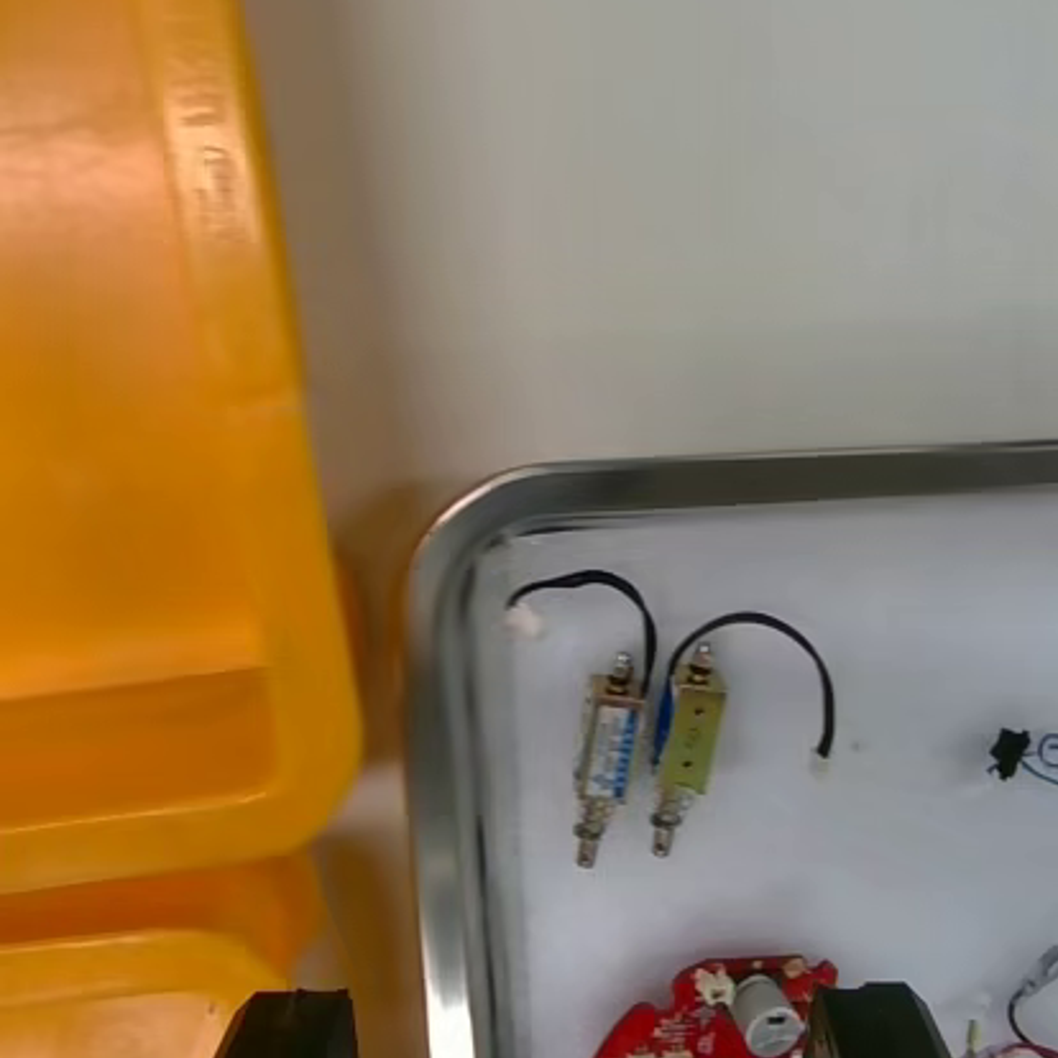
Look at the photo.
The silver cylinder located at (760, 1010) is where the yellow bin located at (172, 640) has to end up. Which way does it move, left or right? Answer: Right.
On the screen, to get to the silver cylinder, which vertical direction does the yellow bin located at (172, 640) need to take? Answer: Down.
